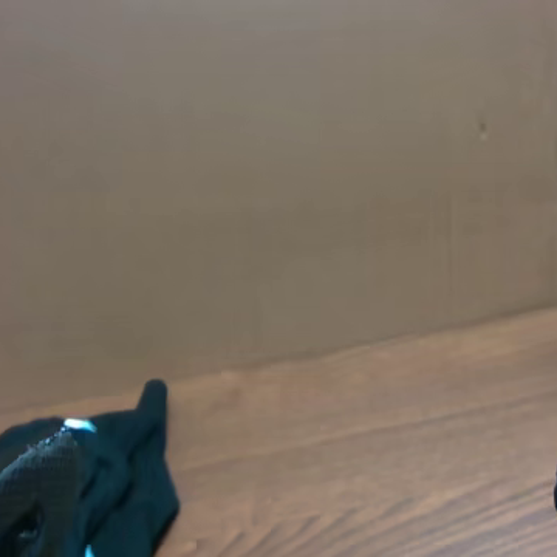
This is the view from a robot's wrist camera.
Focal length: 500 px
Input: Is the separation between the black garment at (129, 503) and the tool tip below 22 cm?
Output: no
